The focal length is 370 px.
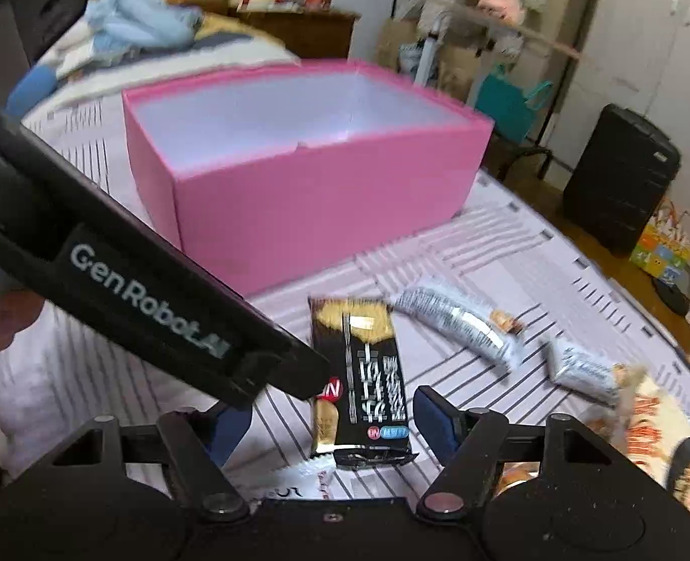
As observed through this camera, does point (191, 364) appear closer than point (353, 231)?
Yes

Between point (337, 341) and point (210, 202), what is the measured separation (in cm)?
11.1

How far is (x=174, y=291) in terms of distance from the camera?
7.3 cm

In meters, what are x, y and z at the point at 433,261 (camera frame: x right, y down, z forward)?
(0.077, -0.017, 0.322)

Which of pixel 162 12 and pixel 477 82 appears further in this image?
pixel 477 82

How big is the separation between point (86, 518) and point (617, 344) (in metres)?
0.390

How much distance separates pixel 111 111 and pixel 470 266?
0.604m

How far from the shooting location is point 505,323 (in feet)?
0.792

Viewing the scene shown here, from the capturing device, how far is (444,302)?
253 mm

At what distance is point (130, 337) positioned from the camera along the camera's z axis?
2.75 inches

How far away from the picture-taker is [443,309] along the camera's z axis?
0.826 ft

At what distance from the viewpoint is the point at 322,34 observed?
1.182 meters

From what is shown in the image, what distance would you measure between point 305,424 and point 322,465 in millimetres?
32

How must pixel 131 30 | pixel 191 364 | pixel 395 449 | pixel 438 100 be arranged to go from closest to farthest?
1. pixel 191 364
2. pixel 395 449
3. pixel 438 100
4. pixel 131 30

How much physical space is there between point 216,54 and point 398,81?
664 millimetres

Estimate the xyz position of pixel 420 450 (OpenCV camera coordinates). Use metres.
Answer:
(0.044, 0.096, 0.195)

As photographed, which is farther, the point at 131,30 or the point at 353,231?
the point at 131,30

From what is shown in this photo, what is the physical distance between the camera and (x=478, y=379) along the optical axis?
0.777ft

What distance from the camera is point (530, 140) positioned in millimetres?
1391

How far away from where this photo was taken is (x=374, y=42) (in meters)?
1.701

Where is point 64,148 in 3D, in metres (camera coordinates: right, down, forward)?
(-0.397, -0.200, 0.402)

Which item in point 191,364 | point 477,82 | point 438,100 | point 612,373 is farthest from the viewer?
point 477,82

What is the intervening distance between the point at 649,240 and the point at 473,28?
3.644 feet
